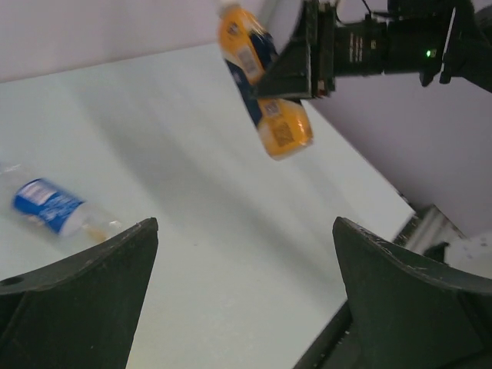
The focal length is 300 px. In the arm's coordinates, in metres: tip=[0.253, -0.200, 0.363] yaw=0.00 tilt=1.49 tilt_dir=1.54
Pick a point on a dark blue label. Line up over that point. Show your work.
Dark blue label: at (41, 200)
Spot straight below the gripper: (163, 333)
Offset right in the image ≈ -0.195 m
Offset up in the image ≈ 0.148 m
Image right, in the arm's axes = (cos(yaw), sin(yaw)) = (cos(0.00), sin(0.00)) = (1.000, 0.000)
Image up, in the arm's axes = (-sin(yaw), cos(yaw)) = (0.000, 1.000)
Move = offset right × image right + offset up × image up = -0.195 × (1.000, 0.000) + 0.148 × (0.000, 1.000) = (-0.195, 0.148) m
Goal = tip + move = (0.253, -0.200) + (-0.195, 0.148) = (0.058, -0.052) m
Length of the move = √((-0.195)² + 0.148²) = 0.245 m
Lined up before moving (within 0.02 m)? 0.245 ≥ 0.02, so no
